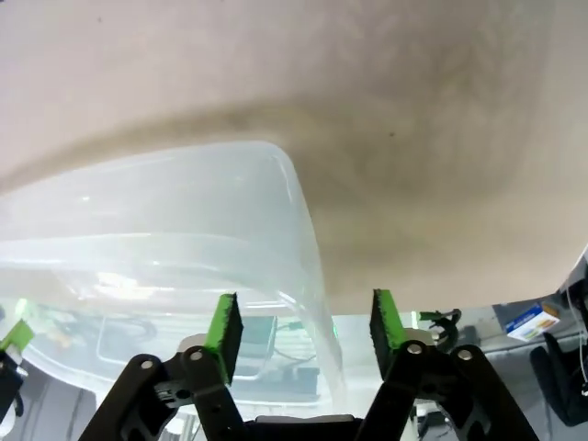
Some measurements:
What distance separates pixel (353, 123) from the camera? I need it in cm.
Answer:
15.5 cm
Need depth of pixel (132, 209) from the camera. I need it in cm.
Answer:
19.9 cm
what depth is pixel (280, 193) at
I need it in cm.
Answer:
18.6 cm
